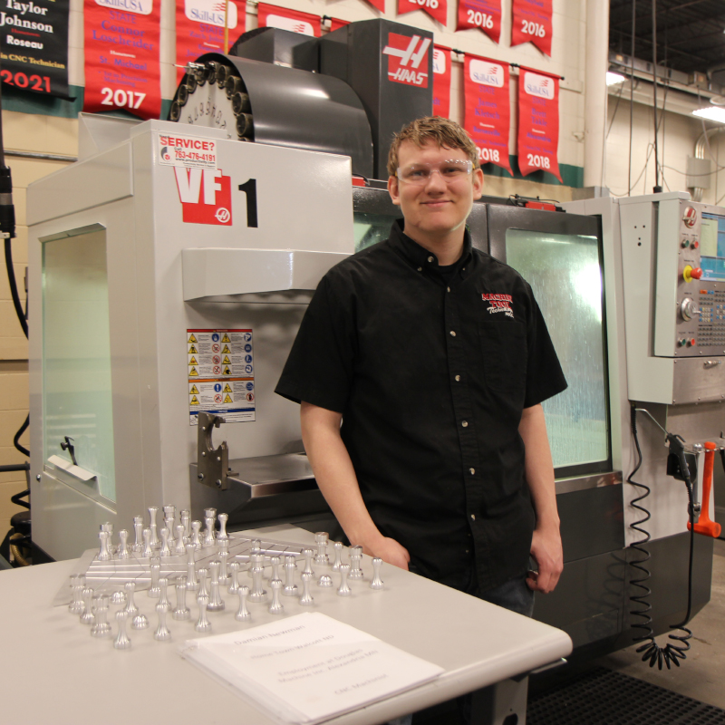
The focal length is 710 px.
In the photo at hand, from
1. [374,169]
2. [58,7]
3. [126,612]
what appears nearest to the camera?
[126,612]

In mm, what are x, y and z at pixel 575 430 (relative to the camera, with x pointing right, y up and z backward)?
(742, -235, -2475)

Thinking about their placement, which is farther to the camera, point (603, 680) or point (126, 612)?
point (603, 680)

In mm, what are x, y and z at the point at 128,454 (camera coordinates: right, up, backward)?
(-516, -203, -1567)

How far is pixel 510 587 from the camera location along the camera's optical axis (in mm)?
1413

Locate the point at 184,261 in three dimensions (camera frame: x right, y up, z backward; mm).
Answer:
(-359, 204, -1437)

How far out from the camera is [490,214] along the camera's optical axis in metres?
2.21

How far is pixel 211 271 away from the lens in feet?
4.54

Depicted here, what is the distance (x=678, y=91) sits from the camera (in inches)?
305

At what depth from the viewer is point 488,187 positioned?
14.9 feet

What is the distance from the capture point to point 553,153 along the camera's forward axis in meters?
4.80

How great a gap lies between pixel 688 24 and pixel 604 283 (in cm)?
607

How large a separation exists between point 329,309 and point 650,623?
76.1 inches

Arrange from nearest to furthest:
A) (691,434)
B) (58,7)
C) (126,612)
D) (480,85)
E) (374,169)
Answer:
1. (126,612)
2. (374,169)
3. (691,434)
4. (58,7)
5. (480,85)

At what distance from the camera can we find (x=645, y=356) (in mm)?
2451

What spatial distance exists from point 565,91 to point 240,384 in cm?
426

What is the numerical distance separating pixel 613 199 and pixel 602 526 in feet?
3.74

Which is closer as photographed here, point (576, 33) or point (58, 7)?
point (58, 7)

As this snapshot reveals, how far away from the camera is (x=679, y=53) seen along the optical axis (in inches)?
314

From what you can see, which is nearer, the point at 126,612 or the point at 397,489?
the point at 126,612

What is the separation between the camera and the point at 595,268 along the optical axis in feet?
8.30

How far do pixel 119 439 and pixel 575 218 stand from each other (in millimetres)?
1690

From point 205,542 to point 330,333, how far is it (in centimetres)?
43
